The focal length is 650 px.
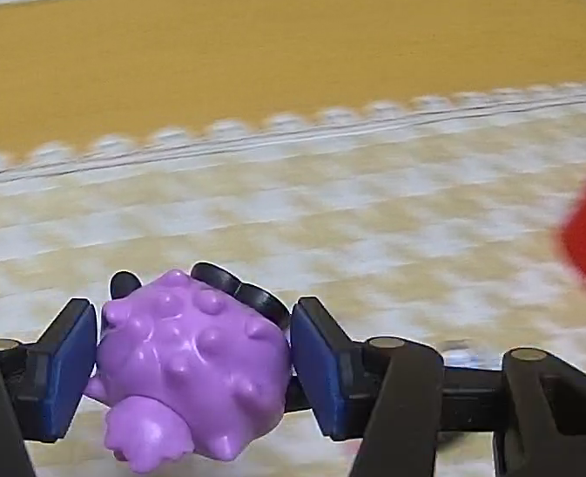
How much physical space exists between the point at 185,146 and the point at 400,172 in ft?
0.42

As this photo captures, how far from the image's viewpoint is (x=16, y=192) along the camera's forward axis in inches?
12.78

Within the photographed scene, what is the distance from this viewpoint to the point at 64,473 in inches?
9.35

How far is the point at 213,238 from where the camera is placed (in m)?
0.33

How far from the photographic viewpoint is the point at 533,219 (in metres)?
0.38

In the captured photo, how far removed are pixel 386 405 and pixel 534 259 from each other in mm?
291

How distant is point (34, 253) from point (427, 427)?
26.2 centimetres

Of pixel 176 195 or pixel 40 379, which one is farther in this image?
pixel 176 195

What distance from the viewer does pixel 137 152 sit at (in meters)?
0.36

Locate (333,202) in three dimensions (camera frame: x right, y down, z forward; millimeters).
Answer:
(22, -19, 358)

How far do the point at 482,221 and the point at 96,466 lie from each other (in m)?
0.24

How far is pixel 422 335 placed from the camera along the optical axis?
312 mm

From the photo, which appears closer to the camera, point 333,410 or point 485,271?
point 333,410

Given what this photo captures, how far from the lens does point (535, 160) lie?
1.348 ft

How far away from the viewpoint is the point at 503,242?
36.0 centimetres

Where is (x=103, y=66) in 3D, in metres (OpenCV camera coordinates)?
(-0.123, -0.111, 0.401)

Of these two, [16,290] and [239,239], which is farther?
[239,239]

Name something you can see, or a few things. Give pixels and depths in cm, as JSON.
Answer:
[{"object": "purple spiky toy", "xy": [187, 360], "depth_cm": 13.7}, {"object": "yellow-clothed desk", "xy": [199, 98], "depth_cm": 39.7}]
